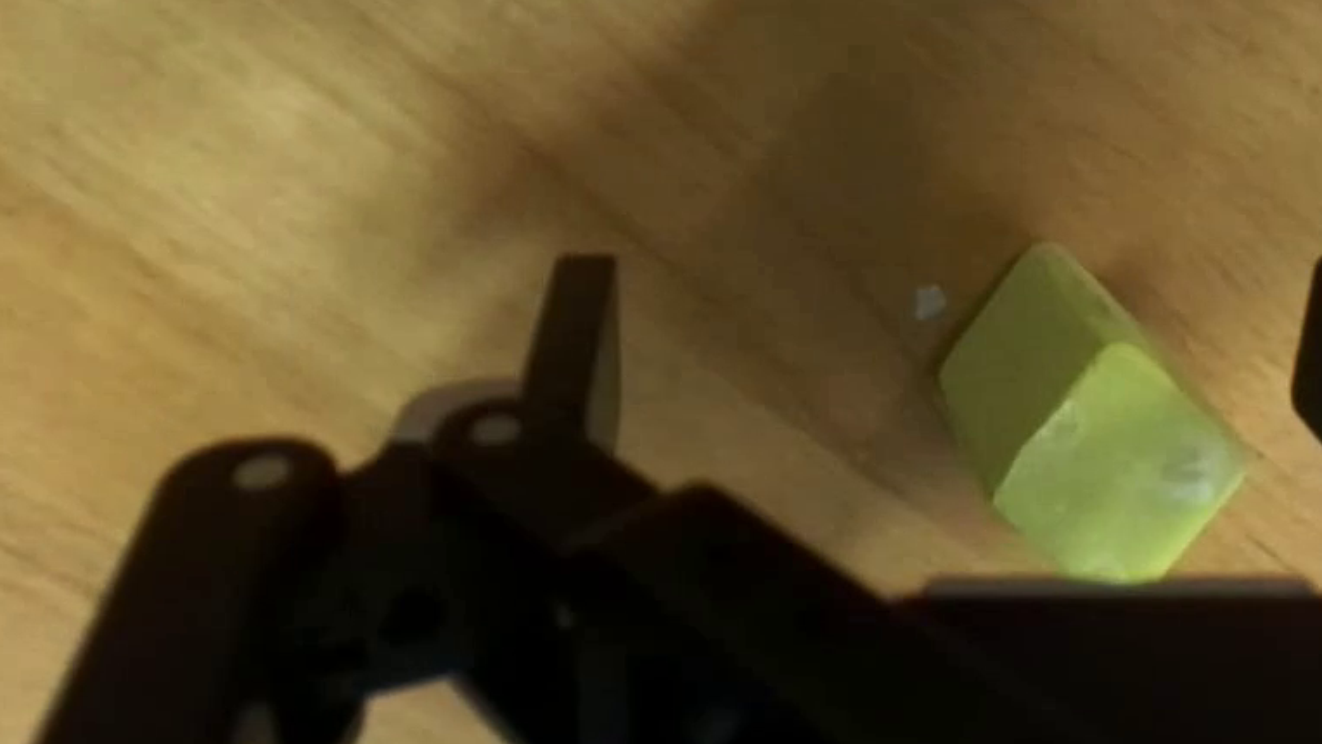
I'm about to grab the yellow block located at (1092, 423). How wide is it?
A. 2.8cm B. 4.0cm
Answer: A
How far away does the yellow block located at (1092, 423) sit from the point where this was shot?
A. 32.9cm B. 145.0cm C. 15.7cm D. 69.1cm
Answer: C
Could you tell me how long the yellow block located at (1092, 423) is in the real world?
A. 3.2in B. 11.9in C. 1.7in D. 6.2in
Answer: C
